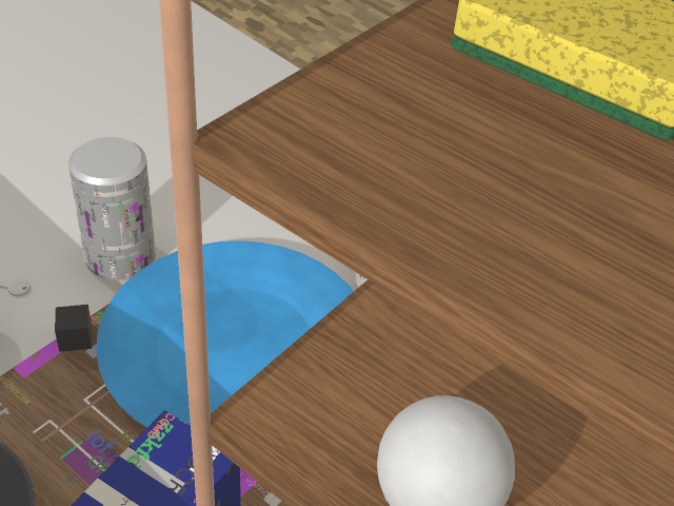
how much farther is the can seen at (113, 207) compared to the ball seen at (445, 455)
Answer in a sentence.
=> It's 15in deeper.
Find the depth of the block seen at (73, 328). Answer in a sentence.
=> It's about 30in away.
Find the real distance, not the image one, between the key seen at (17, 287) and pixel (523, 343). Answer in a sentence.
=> The distance is about 25in.
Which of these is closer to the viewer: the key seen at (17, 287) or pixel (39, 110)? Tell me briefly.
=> The key seen at (17, 287), it seems.
